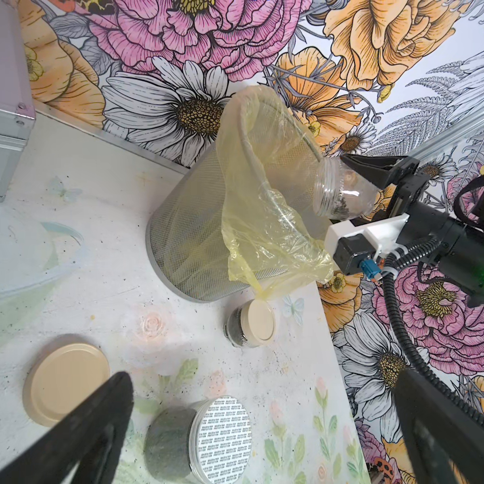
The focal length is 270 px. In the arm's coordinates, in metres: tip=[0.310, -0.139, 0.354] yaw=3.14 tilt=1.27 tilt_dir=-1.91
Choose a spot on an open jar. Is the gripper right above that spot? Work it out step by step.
Open jar: at (332, 192)
Spot straight below the gripper: (26, 432)
Gap right in the image ≈ 0.175 m
Gap up in the image ≈ 0.249 m
Image right, in the arm's axes = (cos(yaw), sin(yaw)) = (cos(3.14), sin(3.14)) = (-1.000, 0.002)
Image up, in the arm's axes = (-sin(yaw), cos(yaw)) = (-0.002, -1.000)
Move = gap right × image right + gap up × image up = 0.175 × (-1.000, 0.002) + 0.249 × (-0.002, -1.000) = (-0.175, -0.249) m
Target = tip + move = (0.310, -0.139) + (-0.175, -0.249) = (0.135, -0.388) m
Distance to move = √((-0.175)² + (-0.249)²) = 0.304 m
Lined up (within 0.02 m)? 0.304 ≥ 0.02, so no
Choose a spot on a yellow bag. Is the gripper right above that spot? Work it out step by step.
Yellow bag: at (265, 234)
Spot straight below the gripper: (26, 432)
Gap right in the image ≈ 0.108 m
Gap up in the image ≈ 0.177 m
Image right, in the arm's axes = (cos(yaw), sin(yaw)) = (cos(3.14), sin(3.14)) = (-1.000, 0.002)
Image up, in the arm's axes = (-sin(yaw), cos(yaw)) = (-0.002, -1.000)
Move = gap right × image right + gap up × image up = 0.108 × (-1.000, 0.002) + 0.177 × (-0.002, -1.000) = (-0.108, -0.177) m
Target = tip + move = (0.310, -0.139) + (-0.108, -0.177) = (0.202, -0.316) m
Distance to move = √((-0.108)² + (-0.177)²) = 0.207 m
Lined up (within 0.02 m)? 0.207 ≥ 0.02, so no
